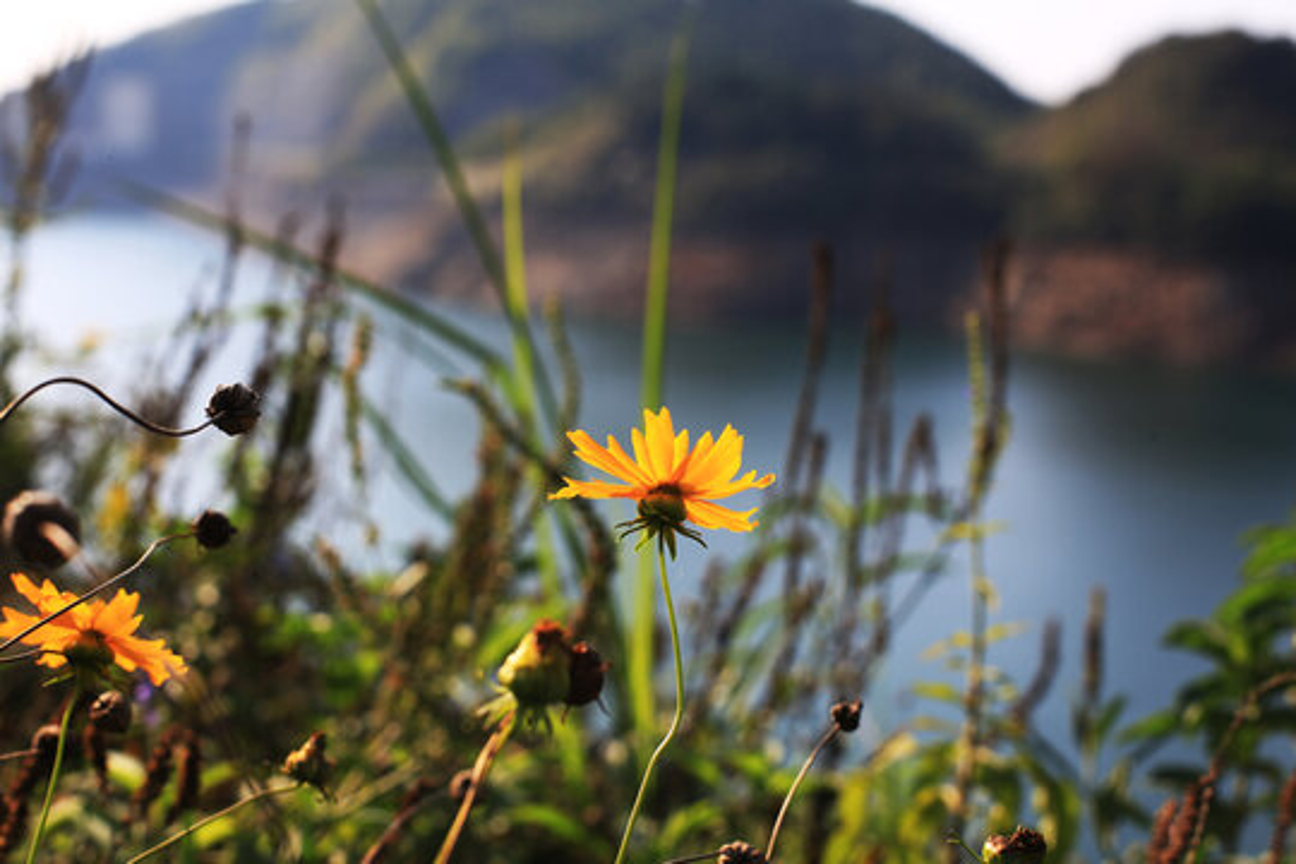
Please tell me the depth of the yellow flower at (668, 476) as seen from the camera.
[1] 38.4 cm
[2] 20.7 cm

[1]

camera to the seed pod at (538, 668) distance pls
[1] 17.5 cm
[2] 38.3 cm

[2]

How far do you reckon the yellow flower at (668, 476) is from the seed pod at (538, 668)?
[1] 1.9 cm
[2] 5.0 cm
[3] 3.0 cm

[2]

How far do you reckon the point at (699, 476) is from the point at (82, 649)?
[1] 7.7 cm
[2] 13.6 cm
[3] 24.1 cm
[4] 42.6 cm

[2]

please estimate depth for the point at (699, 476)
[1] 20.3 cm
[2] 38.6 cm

[2]

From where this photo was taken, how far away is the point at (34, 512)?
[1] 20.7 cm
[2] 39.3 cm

[2]

